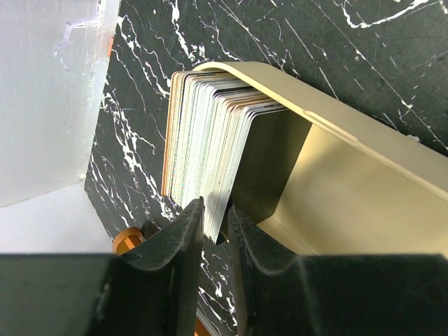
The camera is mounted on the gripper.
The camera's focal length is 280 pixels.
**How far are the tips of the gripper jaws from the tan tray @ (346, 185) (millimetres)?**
74

